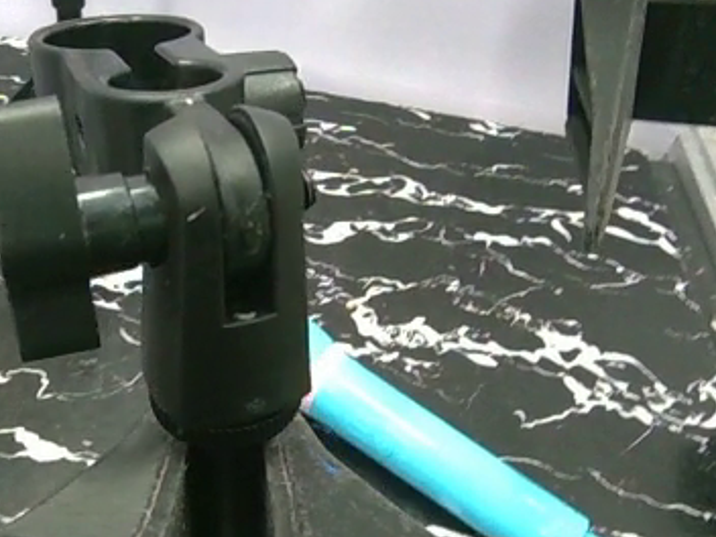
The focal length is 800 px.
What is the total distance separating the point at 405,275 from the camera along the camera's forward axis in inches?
19.89

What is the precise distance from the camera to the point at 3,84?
1.917 feet

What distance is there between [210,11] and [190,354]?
0.598m

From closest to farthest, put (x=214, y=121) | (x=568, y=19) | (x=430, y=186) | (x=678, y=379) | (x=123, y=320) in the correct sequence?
(x=214, y=121) < (x=123, y=320) < (x=678, y=379) < (x=430, y=186) < (x=568, y=19)

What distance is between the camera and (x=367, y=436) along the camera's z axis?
1.222 feet

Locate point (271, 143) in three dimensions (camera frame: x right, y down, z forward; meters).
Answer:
(-0.011, -0.015, 0.099)

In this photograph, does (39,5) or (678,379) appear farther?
(39,5)

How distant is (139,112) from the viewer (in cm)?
10.6

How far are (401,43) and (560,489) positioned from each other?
384 millimetres

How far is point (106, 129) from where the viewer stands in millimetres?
110

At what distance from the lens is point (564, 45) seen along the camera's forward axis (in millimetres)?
647

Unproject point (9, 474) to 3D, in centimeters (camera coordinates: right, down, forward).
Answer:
(-16.0, 9.5, 34.4)

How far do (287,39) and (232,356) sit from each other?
591mm

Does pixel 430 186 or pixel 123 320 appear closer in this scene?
pixel 123 320

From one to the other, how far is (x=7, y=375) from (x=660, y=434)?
346 millimetres

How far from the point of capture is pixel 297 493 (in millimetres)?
92

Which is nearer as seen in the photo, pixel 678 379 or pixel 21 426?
pixel 21 426

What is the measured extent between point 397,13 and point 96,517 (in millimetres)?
605

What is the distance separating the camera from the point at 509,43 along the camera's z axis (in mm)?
649

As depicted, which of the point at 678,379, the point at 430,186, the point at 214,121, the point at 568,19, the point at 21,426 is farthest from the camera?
the point at 568,19

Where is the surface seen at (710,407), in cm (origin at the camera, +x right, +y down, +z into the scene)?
(19.5, 7.8, 47.3)

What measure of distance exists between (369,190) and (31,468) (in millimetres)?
307

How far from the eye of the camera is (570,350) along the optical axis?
19.07 inches
